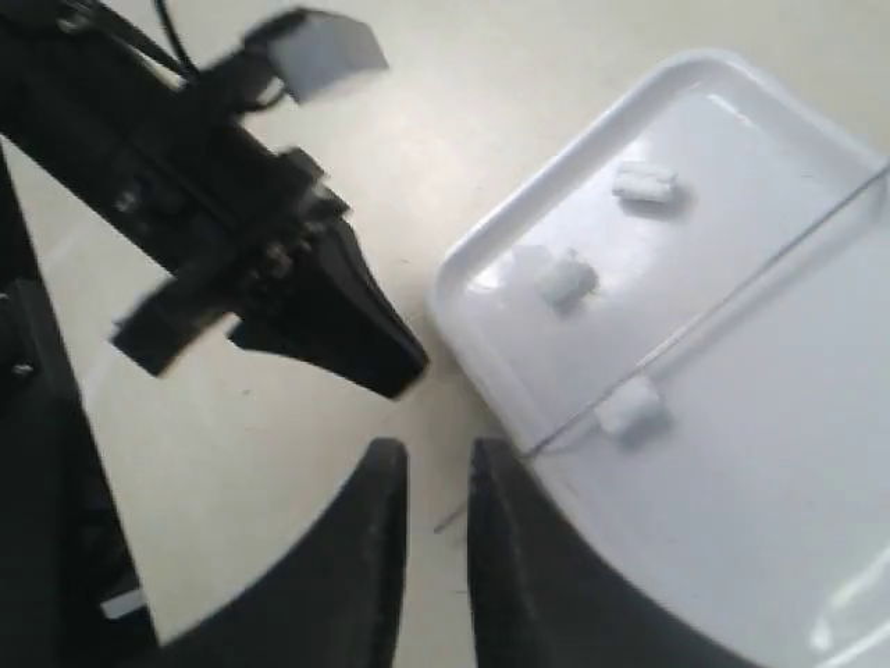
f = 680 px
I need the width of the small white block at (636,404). 2 cm
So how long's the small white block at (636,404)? 3 cm
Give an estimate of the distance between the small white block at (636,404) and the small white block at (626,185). 10 cm
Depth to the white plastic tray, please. 28 cm
